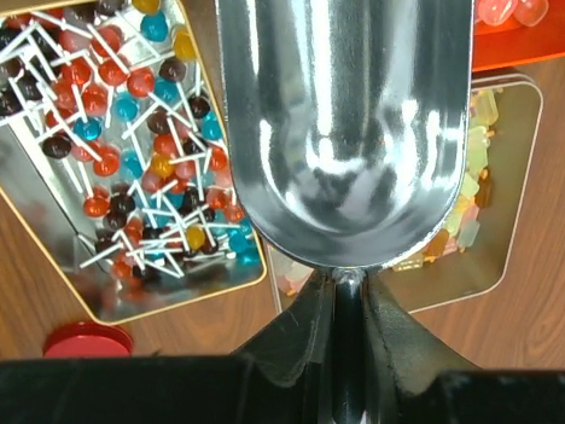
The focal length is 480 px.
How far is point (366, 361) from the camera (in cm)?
11.2
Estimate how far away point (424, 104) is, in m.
0.115
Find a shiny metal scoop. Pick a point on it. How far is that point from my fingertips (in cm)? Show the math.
Where the fingertips would meet: pixel (349, 277), depth ≈ 14.9 cm
Shiny metal scoop: pixel (345, 18), depth ≈ 10.7 cm
Ahead = object depth - fingertip depth = 10.7 - 14.9 = -4.2 cm
Right of the fingertips ≈ 0.0 cm
Down from the fingertips ≈ -6.4 cm
Total distance = sqrt(ahead^2 + right^2 + down^2) = sqrt((-4.2)^2 + 0.0^2 + (-6.4)^2) = 7.7 cm
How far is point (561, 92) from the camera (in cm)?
36.7
